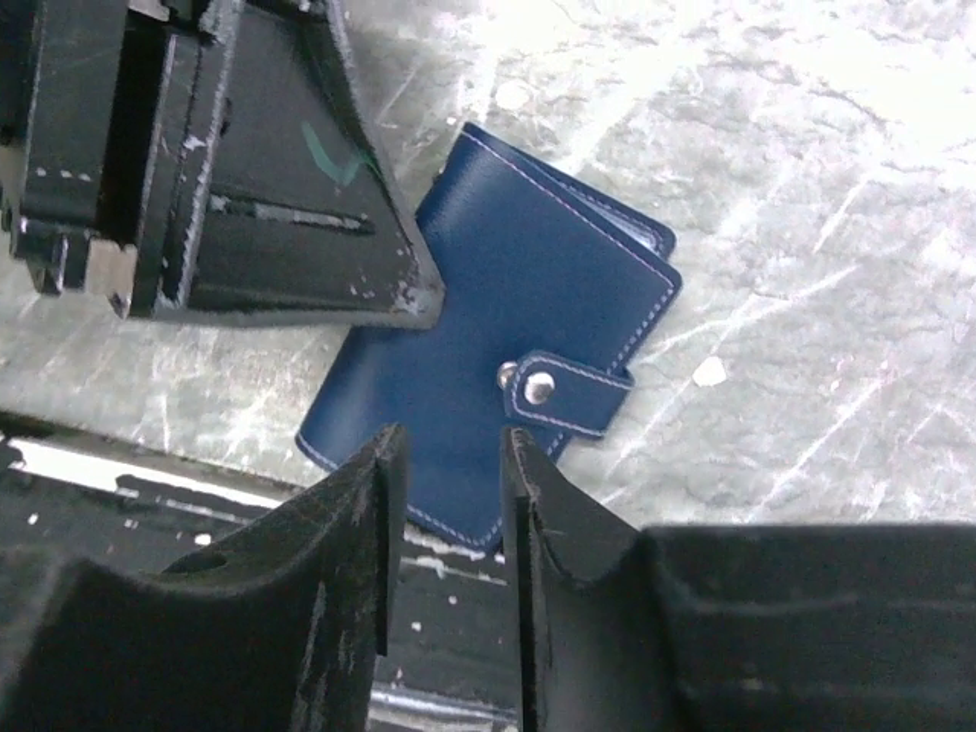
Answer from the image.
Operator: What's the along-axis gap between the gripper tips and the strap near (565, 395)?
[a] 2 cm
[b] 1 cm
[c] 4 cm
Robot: [c] 4 cm
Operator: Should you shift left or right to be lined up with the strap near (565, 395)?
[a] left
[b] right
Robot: [b] right
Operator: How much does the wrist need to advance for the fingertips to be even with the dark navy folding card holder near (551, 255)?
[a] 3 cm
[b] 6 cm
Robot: [b] 6 cm
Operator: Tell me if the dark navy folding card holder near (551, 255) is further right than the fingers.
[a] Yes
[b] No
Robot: [a] Yes
